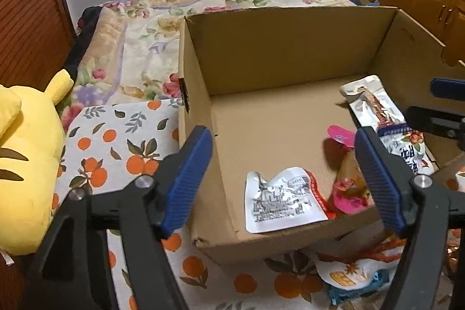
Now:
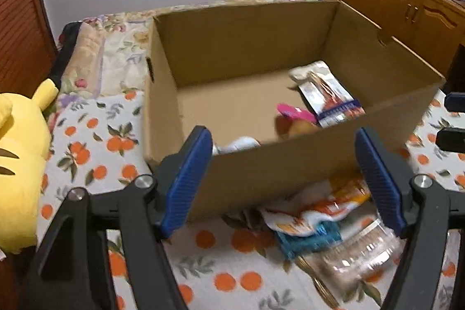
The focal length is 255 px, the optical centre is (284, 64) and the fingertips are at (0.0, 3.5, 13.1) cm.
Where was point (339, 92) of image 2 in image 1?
[393, 112]
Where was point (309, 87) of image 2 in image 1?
[361, 105]
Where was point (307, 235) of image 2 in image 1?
[362, 286]
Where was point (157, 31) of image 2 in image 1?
[190, 33]
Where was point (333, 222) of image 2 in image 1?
[387, 269]
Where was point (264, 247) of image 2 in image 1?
[310, 292]
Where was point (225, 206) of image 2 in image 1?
[268, 247]
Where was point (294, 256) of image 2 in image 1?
[342, 300]
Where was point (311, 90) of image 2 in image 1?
[363, 109]
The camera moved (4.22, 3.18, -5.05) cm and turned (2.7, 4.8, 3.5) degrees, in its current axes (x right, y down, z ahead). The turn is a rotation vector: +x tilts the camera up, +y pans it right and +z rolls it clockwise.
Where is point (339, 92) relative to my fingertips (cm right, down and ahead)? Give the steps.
Match in image 1: (393, 112)
Lens distortion: too large to triangulate
Depth by eye: about 38.3 cm
Right of the camera: about 8.4 cm
Down from the camera: about 4.3 cm
From the fingertips = (right, down, depth) - fingertips = (8.4, 4.3, 38.3) - (0.0, 3.5, 13.1) = (8.4, 0.8, 25.2) cm
If I closed now, would that point be between the fingertips? no
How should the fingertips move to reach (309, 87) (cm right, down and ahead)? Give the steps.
Match in image 1: (361, 105)
Lens distortion: too large to triangulate
Depth by eye: about 38.8 cm
Right of the camera = (x - centre x) * depth / focal length = (309 - 284) * 38.8 / 255 = 3.8 cm
Down from the camera = (y - centre y) * depth / focal length = (87 - 64) * 38.8 / 255 = 3.5 cm
From the fingertips = (right, down, depth) - fingertips = (3.8, 3.5, 38.8) - (0.0, 3.5, 13.1) = (3.8, 0.0, 25.7) cm
If I closed now, would that point be between the fingertips? no
